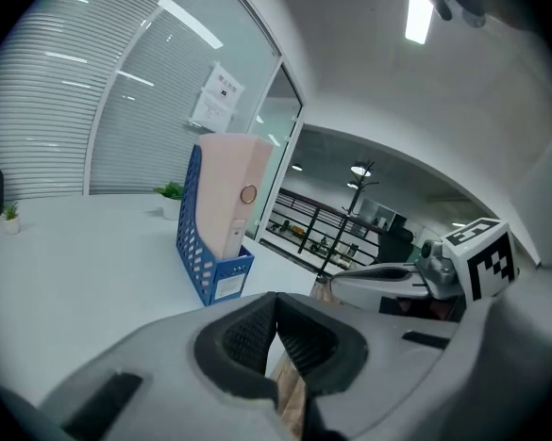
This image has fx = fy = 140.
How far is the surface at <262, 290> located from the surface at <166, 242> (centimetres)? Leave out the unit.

35.0

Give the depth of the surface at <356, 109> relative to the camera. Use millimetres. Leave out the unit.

1761

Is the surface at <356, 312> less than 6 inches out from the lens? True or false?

true

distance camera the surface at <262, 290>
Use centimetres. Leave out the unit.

37.0

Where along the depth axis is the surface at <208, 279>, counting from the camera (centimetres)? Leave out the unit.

25.3

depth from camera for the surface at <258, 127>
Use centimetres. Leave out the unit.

144.1

